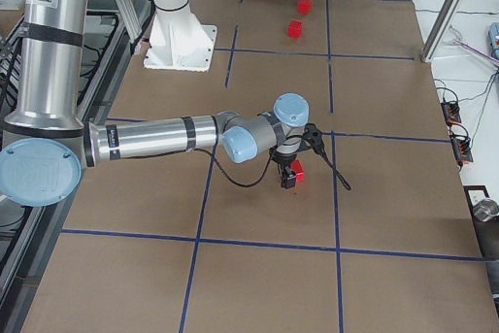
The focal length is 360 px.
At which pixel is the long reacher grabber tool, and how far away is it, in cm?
(480, 52), 162.0 cm
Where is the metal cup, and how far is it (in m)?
(484, 210), 1.086 m
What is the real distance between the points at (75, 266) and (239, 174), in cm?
52.4
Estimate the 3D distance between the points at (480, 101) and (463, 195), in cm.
55.0
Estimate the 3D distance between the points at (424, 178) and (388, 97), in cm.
34.6
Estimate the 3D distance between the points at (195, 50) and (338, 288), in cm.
102.2
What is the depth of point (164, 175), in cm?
114.9
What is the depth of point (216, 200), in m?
1.094
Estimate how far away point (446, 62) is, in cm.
159.3
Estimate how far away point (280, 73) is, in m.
1.406
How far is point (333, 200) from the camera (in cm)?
109.6
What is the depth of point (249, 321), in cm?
90.5
